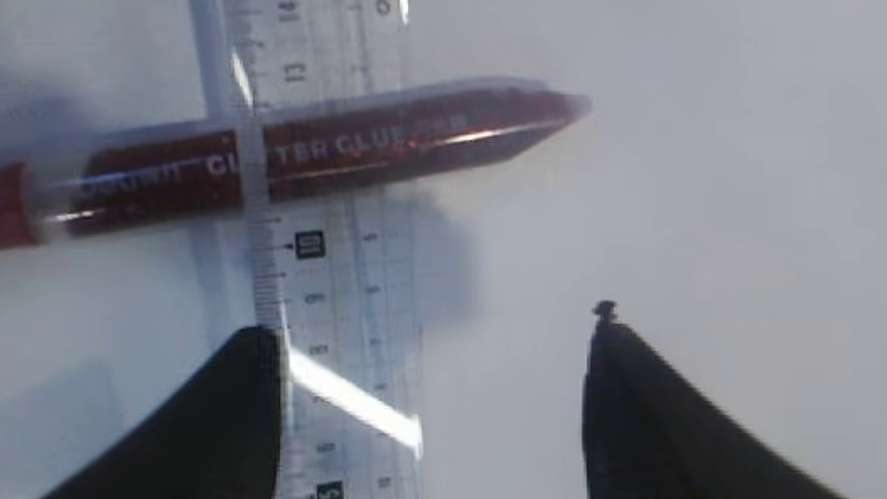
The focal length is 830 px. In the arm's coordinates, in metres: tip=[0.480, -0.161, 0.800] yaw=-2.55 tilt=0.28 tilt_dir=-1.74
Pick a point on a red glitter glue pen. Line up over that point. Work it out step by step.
Red glitter glue pen: at (393, 139)
Spot straight below the gripper: (396, 306)
Offset right in the picture ≈ -0.001 m
Offset up in the picture ≈ 0.032 m
Picture right, in the arm's axes = (cos(yaw), sin(yaw)) = (cos(-2.55), sin(-2.55)) = (-0.830, -0.558)
Picture up, in the arm's axes = (-sin(yaw), cos(yaw)) = (0.558, -0.830)
Move = offset right × picture right + offset up × picture up = -0.001 × (-0.830, -0.558) + 0.032 × (0.558, -0.830) = (0.019, -0.026) m
Goal = tip + move = (0.480, -0.161) + (0.019, -0.026) = (0.499, -0.187) m
Length of the move = √(0.019² + (-0.026)²) = 0.032 m
Lined up already (within 0.02 m)? 0.032 ≥ 0.02, so no
